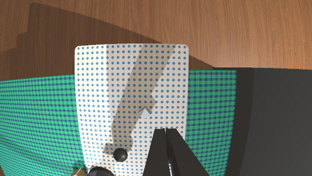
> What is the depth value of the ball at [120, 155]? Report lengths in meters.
0.364 meters
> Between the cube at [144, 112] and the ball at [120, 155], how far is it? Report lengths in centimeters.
12.9 centimeters
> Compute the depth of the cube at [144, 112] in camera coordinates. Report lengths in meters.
0.367 meters
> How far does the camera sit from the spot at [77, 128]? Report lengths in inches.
15.4 inches
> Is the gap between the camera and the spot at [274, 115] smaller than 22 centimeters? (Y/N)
N
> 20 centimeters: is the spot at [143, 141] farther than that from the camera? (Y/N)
Y
